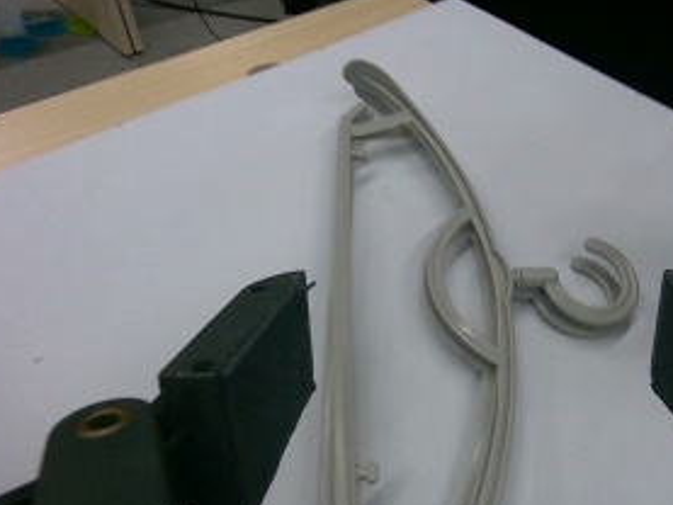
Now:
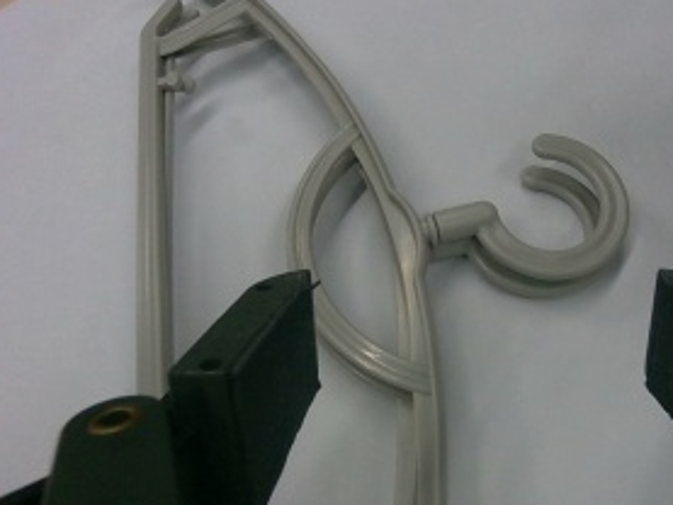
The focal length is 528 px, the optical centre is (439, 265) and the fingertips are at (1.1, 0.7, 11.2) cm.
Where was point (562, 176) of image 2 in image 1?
[598, 267]
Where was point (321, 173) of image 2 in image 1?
[449, 230]
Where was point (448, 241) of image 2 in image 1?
[526, 287]
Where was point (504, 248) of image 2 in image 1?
[559, 298]
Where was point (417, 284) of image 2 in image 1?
[506, 306]
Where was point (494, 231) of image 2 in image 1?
[555, 287]
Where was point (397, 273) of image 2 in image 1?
[492, 298]
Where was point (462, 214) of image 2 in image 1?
[538, 272]
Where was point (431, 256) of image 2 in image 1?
[513, 294]
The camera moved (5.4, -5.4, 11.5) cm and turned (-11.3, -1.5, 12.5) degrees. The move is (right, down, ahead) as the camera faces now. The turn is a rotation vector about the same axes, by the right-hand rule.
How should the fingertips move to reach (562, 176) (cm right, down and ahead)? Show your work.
Same point in image 1: (598, 267)
Lens distortion: small
Without the rotation = (598, 267) rotated by (11.3, 1.5, -12.5) degrees = (602, 124)
Disparity in y = 124 - 176 = -52 px
Pixels from centre = 124 - 265 = -141 px
Depth = (focal length * move down - pixels from centre * move ahead) / disparity = (528 * (-5.4) - (-141) * 11.5) / (-52) = (-2851.2 - (-1621.5)) / (-52) = -1229.7 / (-52) = 23.6 cm
Right of the camera = (x - centre x) * depth / focal length = (562 - 439) * 23.6 / 528 = 5.5 cm
Down from the camera = (y - centre y) * depth / focal length = (176 - 265) * 23.6 / 528 = -4.0 cm
Offset = (right, down, depth) - fingertips = (5.5, -4.0, 23.6) - (1.1, 0.7, 11.2) = (4.4, -4.7, 12.4) cm
Would closing now pinch that exact spot? no
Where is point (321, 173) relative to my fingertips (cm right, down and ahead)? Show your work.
Same point in image 1: (449, 230)
Lens distortion: small
Without the rotation = (449, 230) rotated by (11.3, 1.5, -12.5) degrees = (444, 120)
Disparity in x = 444 - 321 = 123 px
Pixels from centre = 444 - 439 = 5 px
Depth = (focal length * move right - pixels from centre * move ahead) / disparity = (528 * 5.4 - 5 * 11.5) / 123 = (2851.2 - 57.5) / 123 = 2793.7 / 123 = 22.7 cm
Right of the camera = (x - centre x) * depth / focal length = (321 - 439) * 22.7 / 528 = -5.1 cm
Down from the camera = (y - centre y) * depth / focal length = (173 - 265) * 22.7 / 528 = -4.0 cm
Offset = (right, down, depth) - fingertips = (-5.1, -4.0, 22.7) - (1.1, 0.7, 11.2) = (-6.2, -4.7, 11.5) cm
Would closing now pinch that exact spot? no
